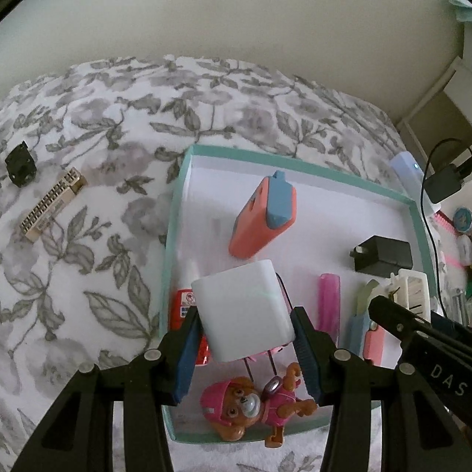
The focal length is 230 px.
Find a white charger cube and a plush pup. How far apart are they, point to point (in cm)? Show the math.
White charger cube: pixel (242, 307), depth ≈ 10.1 cm
Plush pup: pixel (232, 404), depth ≈ 12.0 cm
Offset in the image plane ≈ 7.0 cm
Depth offset = 12.0 − 10.1 = 1.9 cm
Straight-line distance = √(offset in the image plane² + depth offset²) = √(7.0² + 1.9²) = 7.3 cm
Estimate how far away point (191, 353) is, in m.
0.09
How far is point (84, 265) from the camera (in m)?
0.15
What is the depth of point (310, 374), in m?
0.08
